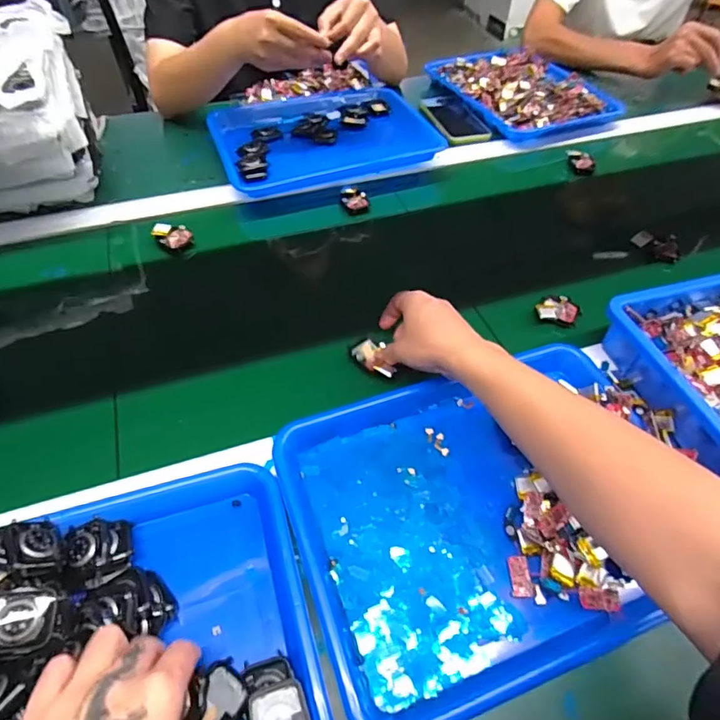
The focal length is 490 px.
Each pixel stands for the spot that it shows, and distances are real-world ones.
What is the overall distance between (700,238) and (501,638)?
1.314m

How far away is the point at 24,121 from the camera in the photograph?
1.849 feet

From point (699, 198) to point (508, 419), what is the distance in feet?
3.857

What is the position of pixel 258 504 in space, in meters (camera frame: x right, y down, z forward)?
(-0.086, 0.122, 0.414)

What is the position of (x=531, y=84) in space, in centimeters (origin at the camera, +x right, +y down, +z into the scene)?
(29.9, -48.2, 85.7)

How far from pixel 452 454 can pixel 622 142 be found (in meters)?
0.908

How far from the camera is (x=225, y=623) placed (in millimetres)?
368

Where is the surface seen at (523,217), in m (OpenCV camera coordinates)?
(0.425, -0.372, 1.280)

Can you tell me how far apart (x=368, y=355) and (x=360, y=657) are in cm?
27.8

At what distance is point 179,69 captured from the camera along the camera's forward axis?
73.9cm

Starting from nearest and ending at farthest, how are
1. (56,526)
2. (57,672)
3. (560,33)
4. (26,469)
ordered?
1. (57,672)
2. (56,526)
3. (26,469)
4. (560,33)

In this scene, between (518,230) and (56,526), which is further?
(518,230)

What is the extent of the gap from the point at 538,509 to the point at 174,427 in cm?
37.2

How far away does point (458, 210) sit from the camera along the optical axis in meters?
1.328

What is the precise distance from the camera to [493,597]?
381 mm

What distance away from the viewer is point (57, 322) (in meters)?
0.762

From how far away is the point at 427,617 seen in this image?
0.369 m

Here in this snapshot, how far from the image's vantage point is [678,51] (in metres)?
0.866

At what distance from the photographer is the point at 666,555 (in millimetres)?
289

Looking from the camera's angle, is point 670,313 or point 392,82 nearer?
point 670,313

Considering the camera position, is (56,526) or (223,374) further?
(223,374)

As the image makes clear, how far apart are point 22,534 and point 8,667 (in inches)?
3.41

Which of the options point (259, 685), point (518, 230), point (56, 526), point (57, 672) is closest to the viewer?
point (57, 672)
